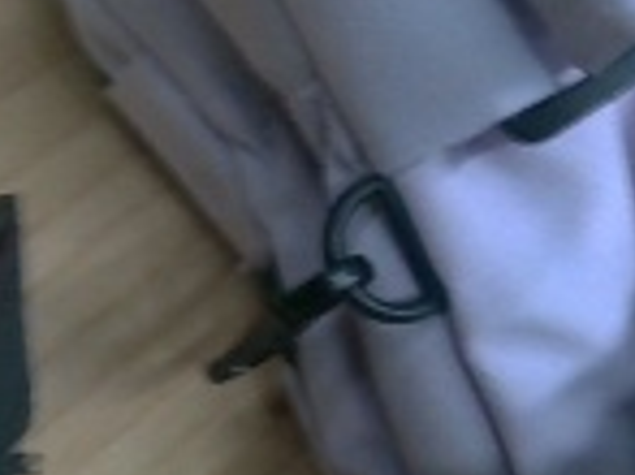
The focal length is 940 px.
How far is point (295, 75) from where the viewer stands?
0.333ft

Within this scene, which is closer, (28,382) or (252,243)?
(28,382)

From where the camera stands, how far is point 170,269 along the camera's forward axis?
0.383ft

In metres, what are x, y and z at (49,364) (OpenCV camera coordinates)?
(-0.030, 0.014, 0.104)

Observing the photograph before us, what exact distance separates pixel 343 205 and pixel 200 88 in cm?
2.6

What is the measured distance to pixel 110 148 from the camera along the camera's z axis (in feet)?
0.394

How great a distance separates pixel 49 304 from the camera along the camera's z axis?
0.107 meters

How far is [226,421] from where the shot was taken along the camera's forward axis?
11.1 cm

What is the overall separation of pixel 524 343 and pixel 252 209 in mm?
37

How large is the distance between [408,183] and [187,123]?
0.104ft

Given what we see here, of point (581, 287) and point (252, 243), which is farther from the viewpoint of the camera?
point (252, 243)

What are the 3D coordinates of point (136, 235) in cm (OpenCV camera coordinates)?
(-2.3, 0.0, 11.7)

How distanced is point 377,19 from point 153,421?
52mm

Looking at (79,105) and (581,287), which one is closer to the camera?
(581,287)

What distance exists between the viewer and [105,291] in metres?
0.111

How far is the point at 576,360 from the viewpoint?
87 millimetres

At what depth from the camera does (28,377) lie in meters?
0.089
